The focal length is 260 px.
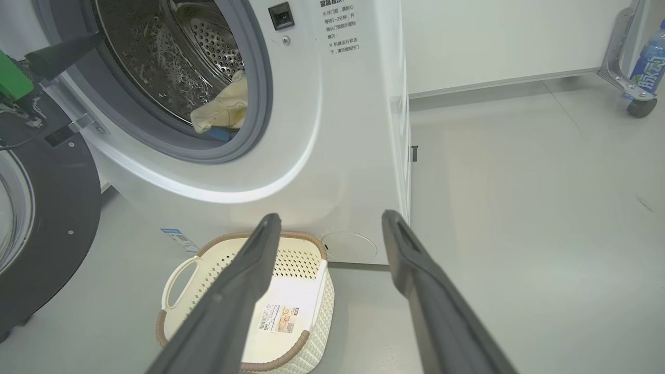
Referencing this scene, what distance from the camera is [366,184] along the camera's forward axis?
364mm

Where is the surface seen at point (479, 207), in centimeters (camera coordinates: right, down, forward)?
(33.8, 5.3, 58.3)

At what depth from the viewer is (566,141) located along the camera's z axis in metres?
0.661

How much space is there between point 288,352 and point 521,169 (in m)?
0.663

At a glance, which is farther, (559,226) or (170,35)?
(170,35)

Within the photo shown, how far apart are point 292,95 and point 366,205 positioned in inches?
7.63

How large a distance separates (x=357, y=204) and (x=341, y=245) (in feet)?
0.431

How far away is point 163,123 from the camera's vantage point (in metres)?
0.457

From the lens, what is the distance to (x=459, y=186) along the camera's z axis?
25.34 inches

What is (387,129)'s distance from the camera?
29.6 cm

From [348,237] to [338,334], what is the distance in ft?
0.583

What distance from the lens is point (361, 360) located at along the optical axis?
42.4 cm

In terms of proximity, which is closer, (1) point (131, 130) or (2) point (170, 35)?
(1) point (131, 130)

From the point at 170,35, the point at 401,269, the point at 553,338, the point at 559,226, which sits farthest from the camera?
the point at 170,35

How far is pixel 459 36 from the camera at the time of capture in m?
0.762

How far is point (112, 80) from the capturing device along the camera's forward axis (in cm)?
40.8

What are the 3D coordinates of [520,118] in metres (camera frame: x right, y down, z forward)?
(0.579, -0.202, 0.773)
